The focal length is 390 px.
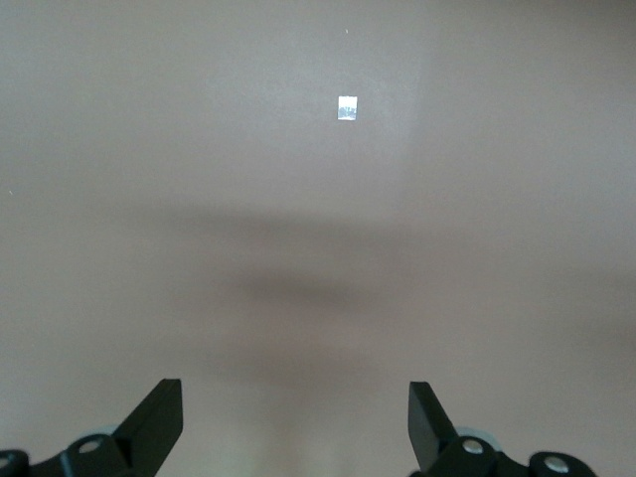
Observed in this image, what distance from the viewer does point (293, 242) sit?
21.76 inches

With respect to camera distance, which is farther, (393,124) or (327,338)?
(327,338)

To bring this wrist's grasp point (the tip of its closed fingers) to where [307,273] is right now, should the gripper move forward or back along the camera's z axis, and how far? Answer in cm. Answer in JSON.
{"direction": "forward", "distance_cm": 40.1}

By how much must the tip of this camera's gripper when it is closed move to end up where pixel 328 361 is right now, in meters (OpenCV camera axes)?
(0.022, 0.123, 0.438)

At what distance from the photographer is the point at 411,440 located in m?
0.141

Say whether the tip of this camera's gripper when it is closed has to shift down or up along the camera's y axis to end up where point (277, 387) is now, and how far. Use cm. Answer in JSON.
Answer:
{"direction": "down", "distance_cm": 16.8}

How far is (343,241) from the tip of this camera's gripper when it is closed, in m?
0.396

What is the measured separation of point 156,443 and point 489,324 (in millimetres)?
560

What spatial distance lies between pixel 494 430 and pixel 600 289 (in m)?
0.284

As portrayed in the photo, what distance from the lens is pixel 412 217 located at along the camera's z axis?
0.544 metres

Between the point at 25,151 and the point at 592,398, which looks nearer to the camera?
the point at 25,151

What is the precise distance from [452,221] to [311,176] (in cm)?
21.0

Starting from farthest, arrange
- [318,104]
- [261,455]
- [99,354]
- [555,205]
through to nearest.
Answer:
[261,455] → [99,354] → [555,205] → [318,104]

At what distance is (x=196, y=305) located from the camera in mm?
576

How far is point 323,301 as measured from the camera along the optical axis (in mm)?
576

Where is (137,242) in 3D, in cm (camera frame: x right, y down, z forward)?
(-26.3, 0.0, 55.0)

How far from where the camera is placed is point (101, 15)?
47.3 centimetres

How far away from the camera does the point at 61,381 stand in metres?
0.608

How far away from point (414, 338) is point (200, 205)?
1.233 ft

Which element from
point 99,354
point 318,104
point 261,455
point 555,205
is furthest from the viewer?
point 261,455

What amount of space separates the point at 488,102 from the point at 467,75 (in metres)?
0.046

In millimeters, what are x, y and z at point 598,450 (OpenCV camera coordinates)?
(472, 353, 650)

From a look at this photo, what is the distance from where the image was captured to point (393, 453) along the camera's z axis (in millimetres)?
650

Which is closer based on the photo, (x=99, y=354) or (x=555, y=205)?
(x=555, y=205)

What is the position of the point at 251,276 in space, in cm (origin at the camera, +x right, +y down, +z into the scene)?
(-10.1, 5.0, 56.5)

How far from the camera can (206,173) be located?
0.525m

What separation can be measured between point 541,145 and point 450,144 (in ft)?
0.408
